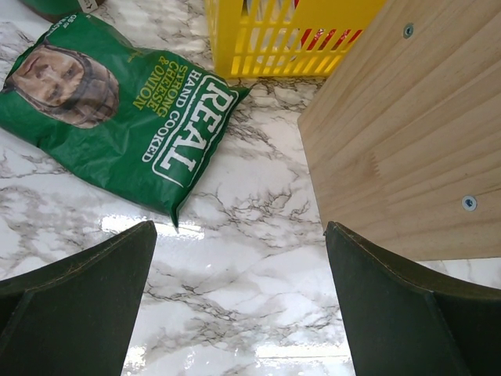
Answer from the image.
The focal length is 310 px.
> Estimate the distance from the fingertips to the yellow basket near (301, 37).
27.3 cm.
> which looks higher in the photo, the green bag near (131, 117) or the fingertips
The green bag near (131, 117).
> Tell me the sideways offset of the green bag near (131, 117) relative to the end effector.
12.8 cm left.
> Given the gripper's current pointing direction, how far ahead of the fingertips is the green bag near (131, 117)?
19.8 cm.
